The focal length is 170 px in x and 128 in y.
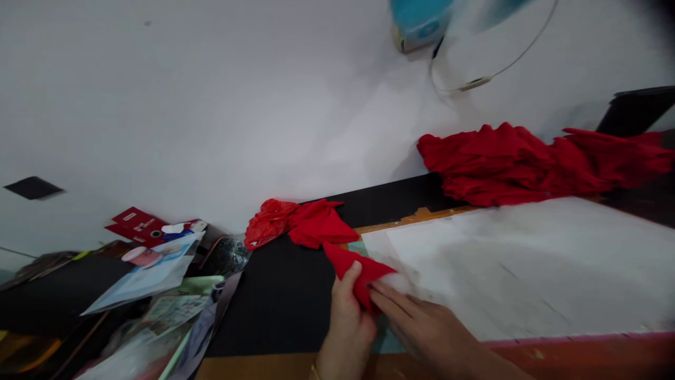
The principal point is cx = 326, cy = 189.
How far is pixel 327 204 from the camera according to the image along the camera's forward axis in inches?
22.58

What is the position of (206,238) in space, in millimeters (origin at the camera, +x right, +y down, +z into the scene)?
(-651, 354, 896)

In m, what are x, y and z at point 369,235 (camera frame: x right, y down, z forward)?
(0.123, 0.170, 0.466)

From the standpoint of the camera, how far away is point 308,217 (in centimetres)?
53.4

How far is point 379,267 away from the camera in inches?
10.24

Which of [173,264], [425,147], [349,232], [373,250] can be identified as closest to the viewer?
[373,250]

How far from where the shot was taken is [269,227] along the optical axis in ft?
1.96

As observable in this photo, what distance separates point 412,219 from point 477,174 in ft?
0.70

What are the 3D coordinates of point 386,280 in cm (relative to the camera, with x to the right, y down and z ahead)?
(8.7, 17.4, 23.8)

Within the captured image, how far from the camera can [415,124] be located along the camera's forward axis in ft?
1.71

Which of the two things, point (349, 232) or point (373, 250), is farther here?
point (349, 232)

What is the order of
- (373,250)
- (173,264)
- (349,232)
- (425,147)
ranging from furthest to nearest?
(173,264)
(425,147)
(349,232)
(373,250)

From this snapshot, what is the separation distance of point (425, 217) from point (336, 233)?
26.3 centimetres

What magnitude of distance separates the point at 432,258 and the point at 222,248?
924 millimetres

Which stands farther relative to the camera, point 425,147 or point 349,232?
point 425,147

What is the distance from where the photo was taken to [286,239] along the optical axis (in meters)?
0.55

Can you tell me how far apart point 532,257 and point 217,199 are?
2318 mm

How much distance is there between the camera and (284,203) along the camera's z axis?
660mm

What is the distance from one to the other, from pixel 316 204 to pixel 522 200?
0.54 meters

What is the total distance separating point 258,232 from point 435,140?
72.1 cm

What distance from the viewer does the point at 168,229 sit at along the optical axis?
0.74 m

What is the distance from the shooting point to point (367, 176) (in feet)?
2.13
